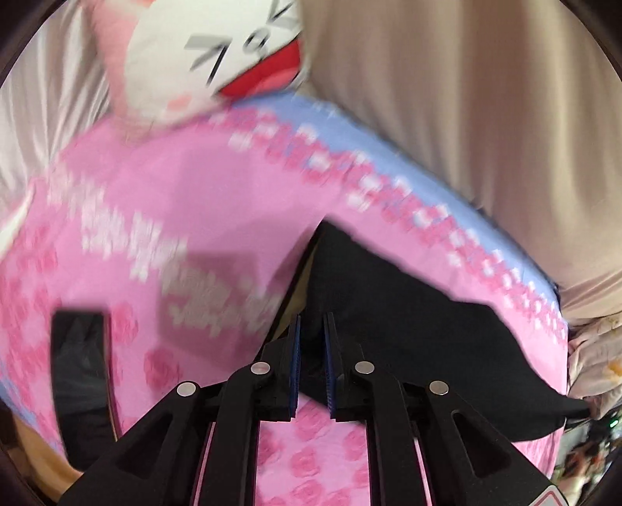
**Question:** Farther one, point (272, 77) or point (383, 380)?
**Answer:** point (272, 77)

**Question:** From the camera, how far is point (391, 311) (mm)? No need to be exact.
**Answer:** 253 mm

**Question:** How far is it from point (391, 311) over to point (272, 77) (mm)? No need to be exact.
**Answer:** 398 mm

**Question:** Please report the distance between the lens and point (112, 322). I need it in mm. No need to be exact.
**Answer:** 153 mm

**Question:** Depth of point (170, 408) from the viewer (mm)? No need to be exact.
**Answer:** 54 mm

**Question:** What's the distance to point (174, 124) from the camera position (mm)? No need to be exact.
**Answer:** 271 mm

